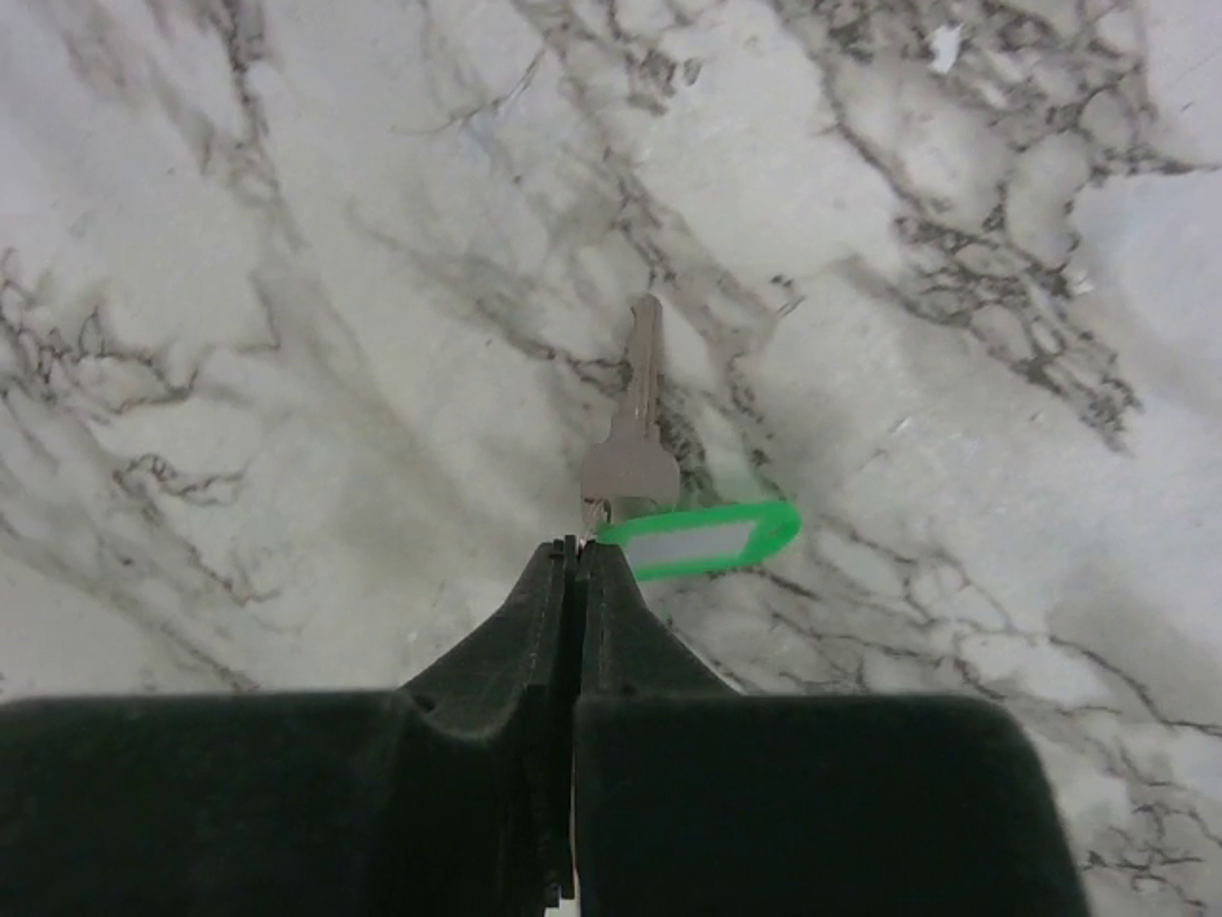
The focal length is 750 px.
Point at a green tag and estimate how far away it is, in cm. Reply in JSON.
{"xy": [684, 543], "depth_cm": 16.4}
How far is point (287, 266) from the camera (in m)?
0.173
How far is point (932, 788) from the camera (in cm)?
3.0
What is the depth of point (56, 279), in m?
0.180
